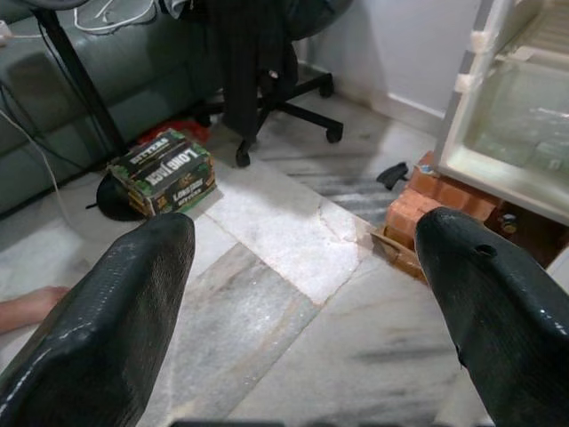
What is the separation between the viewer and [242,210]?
106.6 centimetres

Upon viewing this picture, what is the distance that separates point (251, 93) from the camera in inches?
36.78

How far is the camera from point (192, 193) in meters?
1.058

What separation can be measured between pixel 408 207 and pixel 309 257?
27.6cm

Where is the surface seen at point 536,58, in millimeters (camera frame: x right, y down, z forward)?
(440, -274, 638)

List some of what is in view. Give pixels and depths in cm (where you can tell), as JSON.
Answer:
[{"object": "office chair", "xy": [308, 112]}, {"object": "green carton", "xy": [164, 172], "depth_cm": 98.3}]

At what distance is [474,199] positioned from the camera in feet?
2.656

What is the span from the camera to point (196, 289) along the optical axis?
0.903 m

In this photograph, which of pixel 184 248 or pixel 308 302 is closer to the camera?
pixel 184 248

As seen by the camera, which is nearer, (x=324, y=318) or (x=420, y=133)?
(x=324, y=318)

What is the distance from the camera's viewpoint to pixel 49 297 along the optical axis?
87.5 cm

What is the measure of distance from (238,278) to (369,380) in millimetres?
383

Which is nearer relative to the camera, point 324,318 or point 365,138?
point 324,318

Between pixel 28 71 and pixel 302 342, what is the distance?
3.112 ft

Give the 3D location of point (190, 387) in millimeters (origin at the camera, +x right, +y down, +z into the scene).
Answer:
(-202, 364, 753)

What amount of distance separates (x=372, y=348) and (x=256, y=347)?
0.826 feet

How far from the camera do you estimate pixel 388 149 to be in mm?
1200

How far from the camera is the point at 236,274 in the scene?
0.924m
